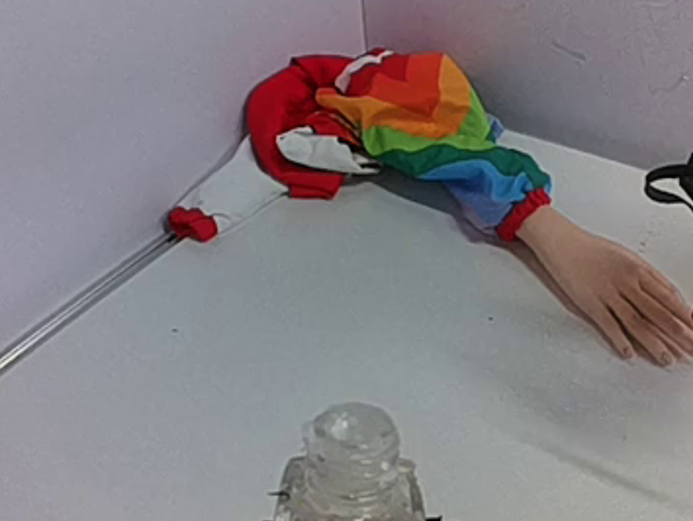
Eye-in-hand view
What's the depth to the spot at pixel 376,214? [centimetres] Estimated at 69.9 centimetres.
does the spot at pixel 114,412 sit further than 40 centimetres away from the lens Yes.
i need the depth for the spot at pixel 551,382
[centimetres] Around 50.5 centimetres.
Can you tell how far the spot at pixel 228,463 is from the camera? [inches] Its depth is about 18.9 inches.
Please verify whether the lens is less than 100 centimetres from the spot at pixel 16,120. Yes.
